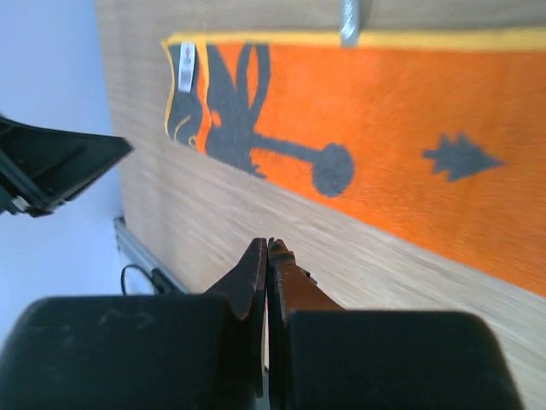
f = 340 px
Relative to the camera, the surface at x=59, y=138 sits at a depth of 0.275 meters.
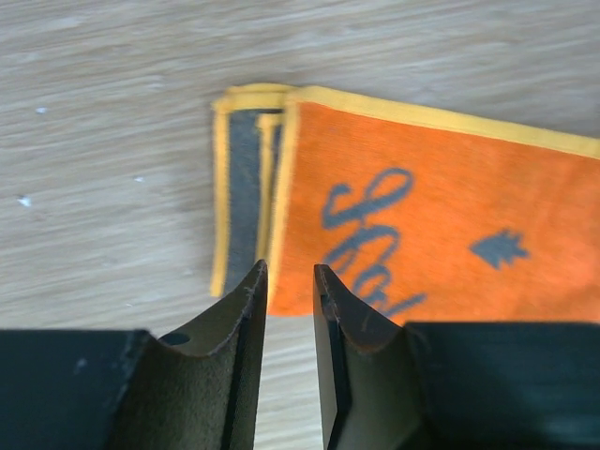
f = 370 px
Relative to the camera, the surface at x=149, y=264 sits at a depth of 0.223 meters.
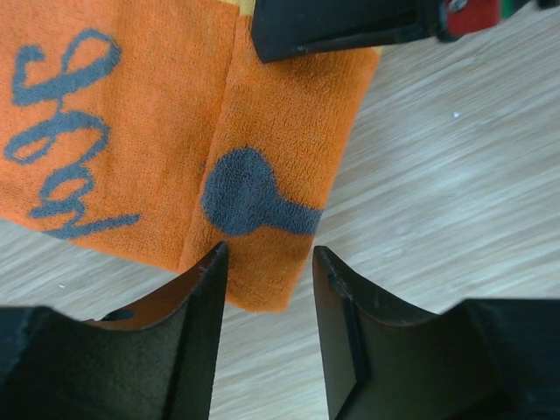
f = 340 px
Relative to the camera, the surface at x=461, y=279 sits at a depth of 0.169 meters.
